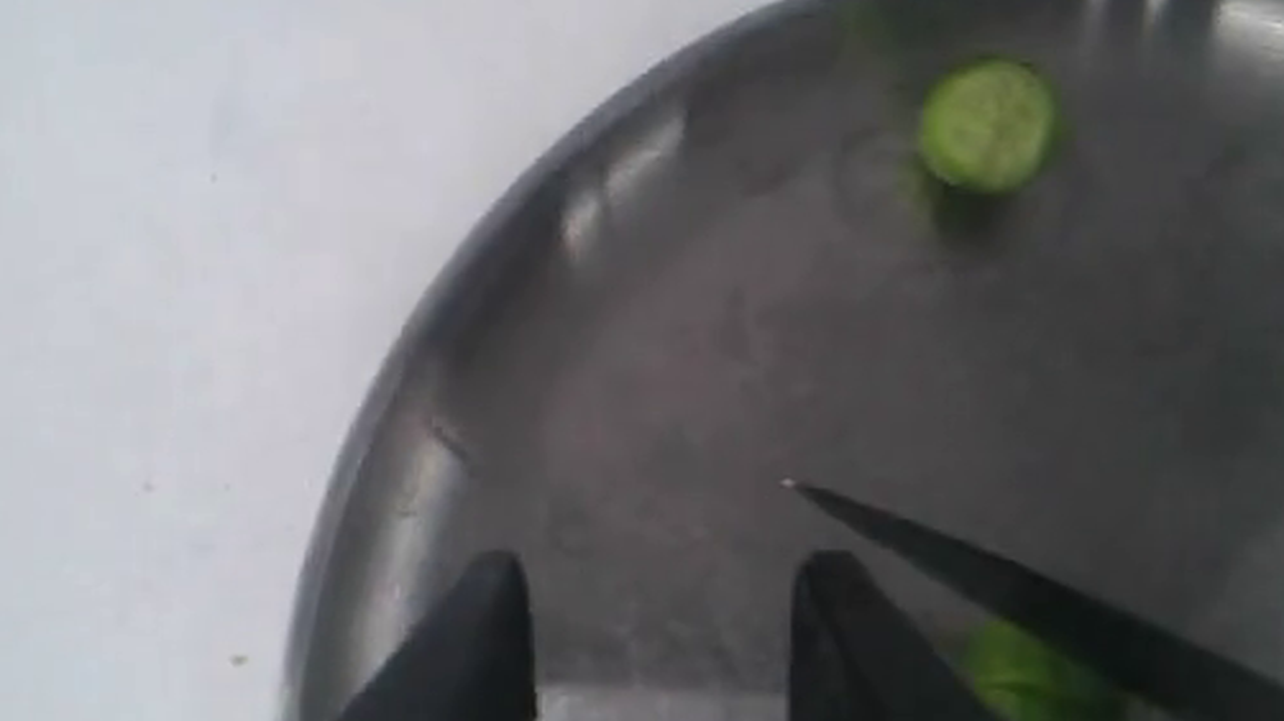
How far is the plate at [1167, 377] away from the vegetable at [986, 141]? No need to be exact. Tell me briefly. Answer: About 0.05 m apart.
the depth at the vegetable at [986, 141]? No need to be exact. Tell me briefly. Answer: 0.21 m, roughly.
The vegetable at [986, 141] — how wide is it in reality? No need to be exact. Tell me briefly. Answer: About 0.02 m.
